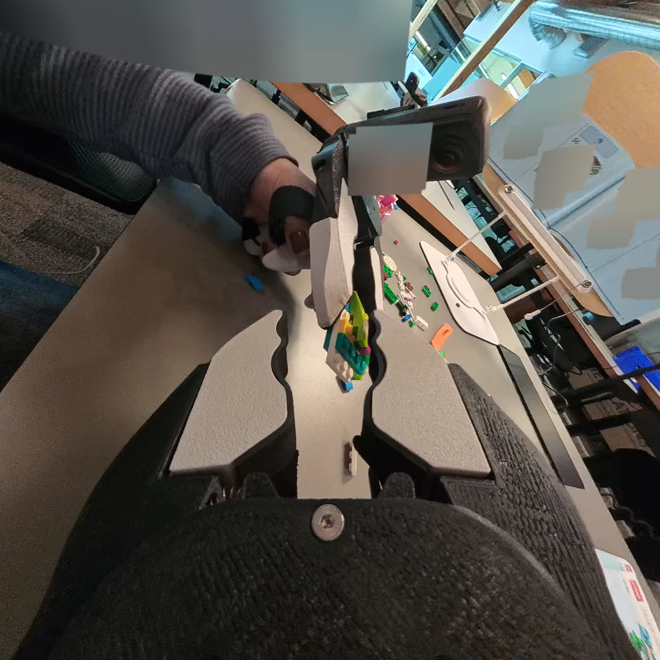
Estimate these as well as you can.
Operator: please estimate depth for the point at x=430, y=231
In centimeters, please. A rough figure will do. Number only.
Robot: 68
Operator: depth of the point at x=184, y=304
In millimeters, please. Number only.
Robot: 182
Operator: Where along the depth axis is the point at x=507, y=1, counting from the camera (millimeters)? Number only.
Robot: 4857
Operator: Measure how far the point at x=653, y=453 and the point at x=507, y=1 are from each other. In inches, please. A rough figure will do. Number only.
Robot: 295
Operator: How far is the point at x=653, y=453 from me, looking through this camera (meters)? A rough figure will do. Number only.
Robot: 1.15
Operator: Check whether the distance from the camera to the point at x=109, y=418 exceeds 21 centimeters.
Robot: No.
